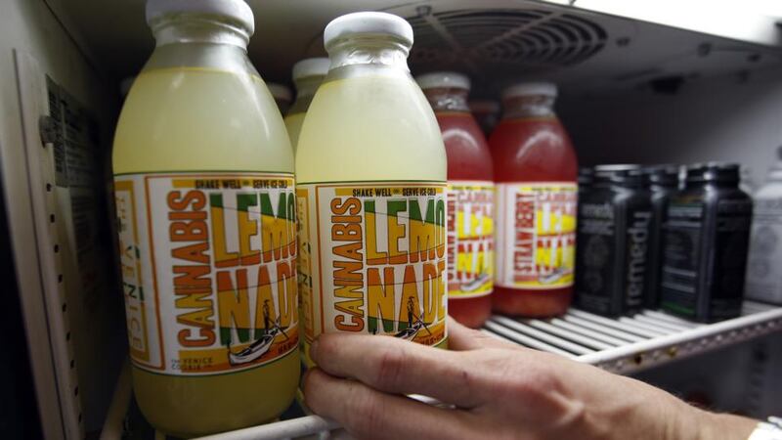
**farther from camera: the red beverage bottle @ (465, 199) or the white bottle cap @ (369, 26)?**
red beverage bottle

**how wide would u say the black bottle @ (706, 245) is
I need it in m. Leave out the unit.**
0.064

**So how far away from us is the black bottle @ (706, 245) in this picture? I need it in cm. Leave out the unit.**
38.9

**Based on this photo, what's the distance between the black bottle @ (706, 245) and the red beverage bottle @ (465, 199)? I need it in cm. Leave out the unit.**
19.5

